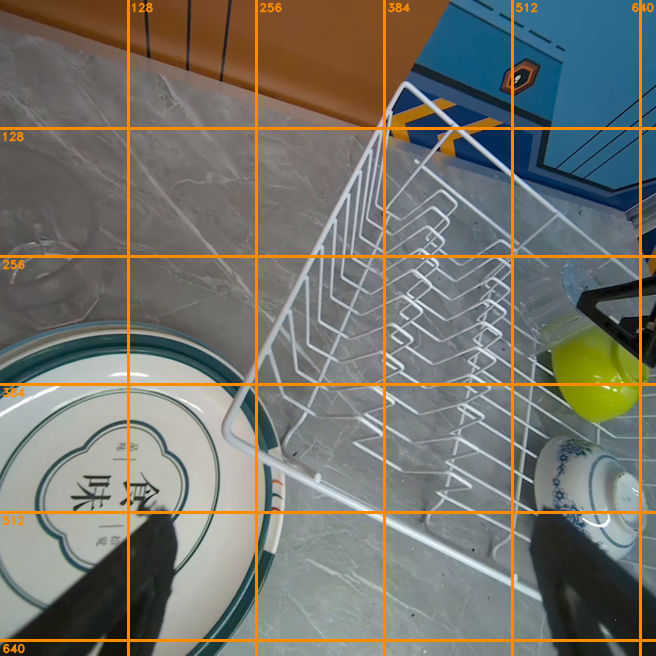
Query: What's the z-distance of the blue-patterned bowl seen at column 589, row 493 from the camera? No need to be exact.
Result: ~34 centimeters.
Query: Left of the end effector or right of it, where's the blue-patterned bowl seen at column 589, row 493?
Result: Right.
